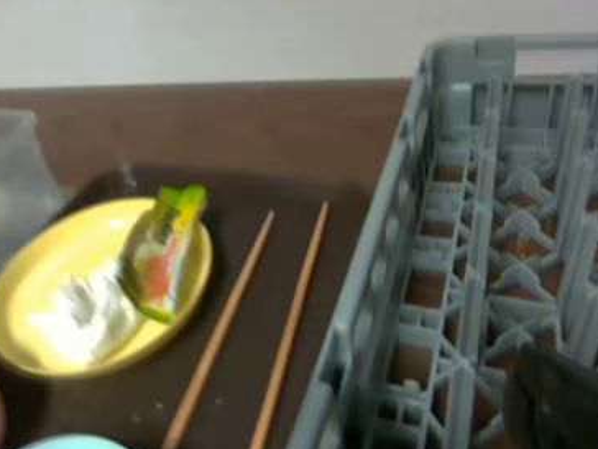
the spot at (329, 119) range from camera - 0.580 m
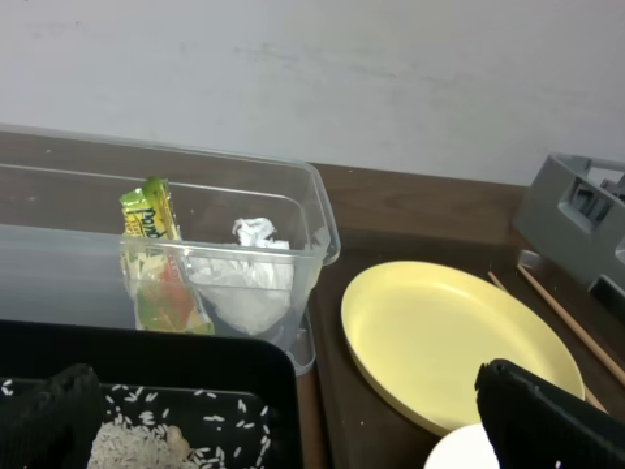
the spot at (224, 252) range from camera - 0.247 m
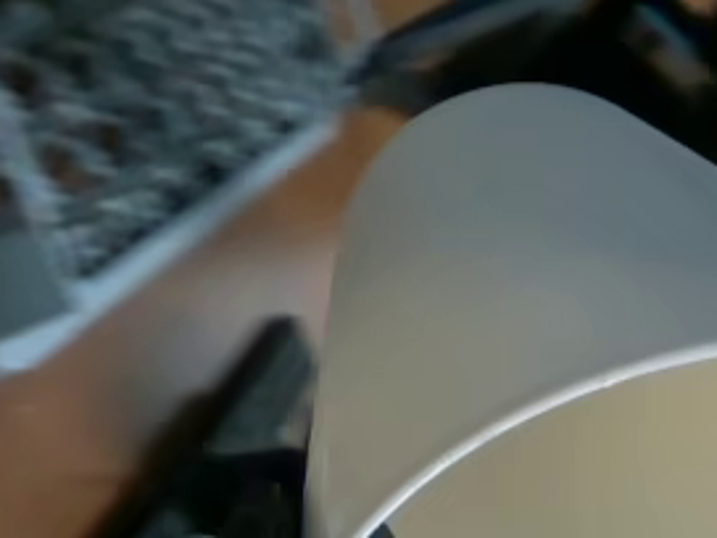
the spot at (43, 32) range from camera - 0.511 m
